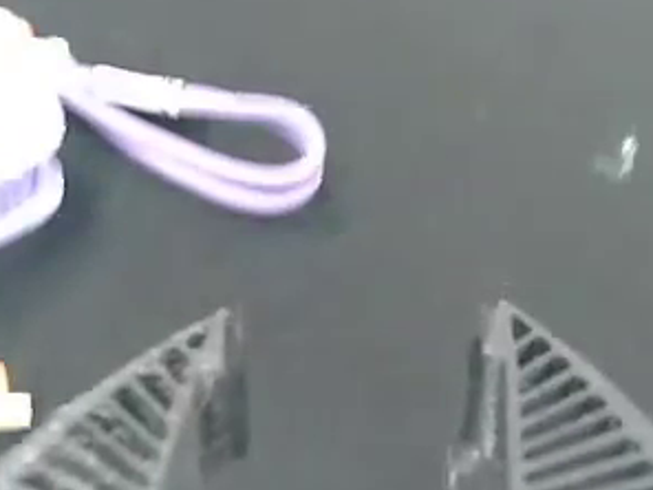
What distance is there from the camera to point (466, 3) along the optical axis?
362 mm

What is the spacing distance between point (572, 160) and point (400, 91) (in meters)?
0.062

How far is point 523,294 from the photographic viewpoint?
29.5cm

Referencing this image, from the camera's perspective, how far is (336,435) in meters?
0.259

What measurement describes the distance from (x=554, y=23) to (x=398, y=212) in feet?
0.378

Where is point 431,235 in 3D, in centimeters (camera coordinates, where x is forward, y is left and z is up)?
(30.1, -3.2, 0.3)

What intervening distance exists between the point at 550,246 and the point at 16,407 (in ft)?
0.530

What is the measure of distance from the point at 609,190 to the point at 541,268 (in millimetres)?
43

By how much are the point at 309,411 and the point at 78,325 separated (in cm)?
6.4

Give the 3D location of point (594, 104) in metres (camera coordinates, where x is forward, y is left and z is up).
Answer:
(0.345, -0.094, 0.049)

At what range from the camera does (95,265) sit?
27.1 cm

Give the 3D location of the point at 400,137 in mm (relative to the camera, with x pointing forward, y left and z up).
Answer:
(321, -24, 35)

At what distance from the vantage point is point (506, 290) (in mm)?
295

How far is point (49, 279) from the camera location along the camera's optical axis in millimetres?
266

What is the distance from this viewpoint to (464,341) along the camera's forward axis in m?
0.283

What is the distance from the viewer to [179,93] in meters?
0.304

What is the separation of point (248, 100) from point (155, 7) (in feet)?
0.169

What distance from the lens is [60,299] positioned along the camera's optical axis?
0.263 metres
